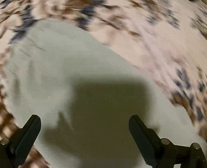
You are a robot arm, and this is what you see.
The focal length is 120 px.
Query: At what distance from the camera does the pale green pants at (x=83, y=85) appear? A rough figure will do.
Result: 8 inches
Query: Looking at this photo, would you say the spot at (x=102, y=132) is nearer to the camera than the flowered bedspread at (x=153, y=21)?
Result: yes
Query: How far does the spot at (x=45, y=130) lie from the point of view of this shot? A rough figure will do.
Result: 7 inches
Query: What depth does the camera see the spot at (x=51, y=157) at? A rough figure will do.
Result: 7 inches
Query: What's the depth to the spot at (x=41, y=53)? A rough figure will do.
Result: 9 inches
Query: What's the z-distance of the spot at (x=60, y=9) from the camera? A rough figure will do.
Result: 10 inches
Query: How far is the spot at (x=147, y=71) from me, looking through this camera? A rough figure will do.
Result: 10 inches
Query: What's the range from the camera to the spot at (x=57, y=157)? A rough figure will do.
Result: 7 inches
